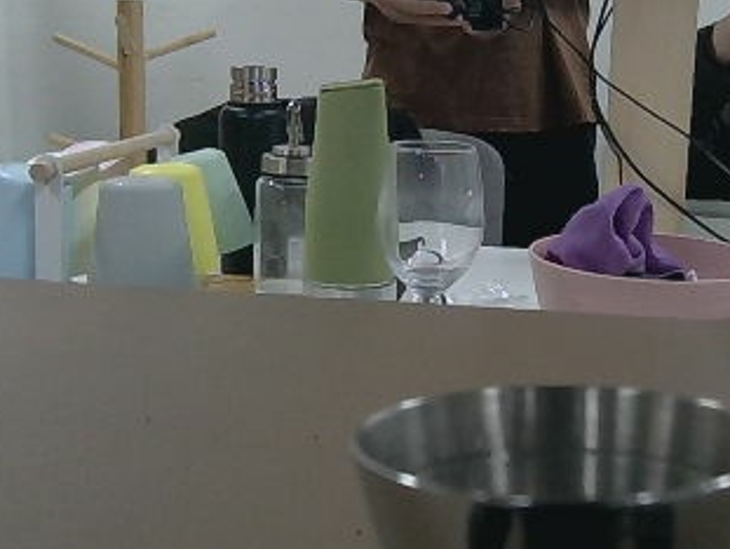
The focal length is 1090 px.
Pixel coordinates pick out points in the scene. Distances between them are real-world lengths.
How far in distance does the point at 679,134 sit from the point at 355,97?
56.3 centimetres

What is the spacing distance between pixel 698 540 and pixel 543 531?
0.85 inches

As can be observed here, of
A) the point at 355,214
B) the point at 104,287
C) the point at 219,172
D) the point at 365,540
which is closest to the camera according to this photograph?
the point at 365,540

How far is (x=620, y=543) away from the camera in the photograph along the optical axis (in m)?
0.136

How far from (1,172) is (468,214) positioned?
0.342 m

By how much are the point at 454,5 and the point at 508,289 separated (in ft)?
1.700

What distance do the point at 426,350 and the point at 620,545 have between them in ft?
1.521

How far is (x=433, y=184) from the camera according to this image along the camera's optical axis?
0.745m

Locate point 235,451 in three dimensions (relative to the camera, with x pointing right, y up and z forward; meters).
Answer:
(-0.053, -0.074, 0.465)

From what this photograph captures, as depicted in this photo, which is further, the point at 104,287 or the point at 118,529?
the point at 104,287

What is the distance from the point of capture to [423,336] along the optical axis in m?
0.628

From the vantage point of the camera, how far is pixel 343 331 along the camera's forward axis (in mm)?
633

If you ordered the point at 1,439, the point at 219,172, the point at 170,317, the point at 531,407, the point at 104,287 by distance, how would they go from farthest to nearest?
the point at 219,172 → the point at 104,287 → the point at 170,317 → the point at 1,439 → the point at 531,407

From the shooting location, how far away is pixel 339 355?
594 mm

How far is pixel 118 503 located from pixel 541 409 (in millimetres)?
286

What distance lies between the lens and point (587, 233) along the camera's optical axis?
0.857 m

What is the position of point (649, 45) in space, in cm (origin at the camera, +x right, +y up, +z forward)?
(32.1, 25.9, 120.5)

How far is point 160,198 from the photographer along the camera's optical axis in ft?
2.599

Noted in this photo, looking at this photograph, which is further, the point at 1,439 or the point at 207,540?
the point at 1,439

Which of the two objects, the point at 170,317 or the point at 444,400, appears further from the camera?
the point at 170,317

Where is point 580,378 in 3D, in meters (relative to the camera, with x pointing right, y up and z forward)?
(0.111, -0.054, 0.556)

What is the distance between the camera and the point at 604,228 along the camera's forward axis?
84.7 centimetres

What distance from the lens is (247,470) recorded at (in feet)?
1.464
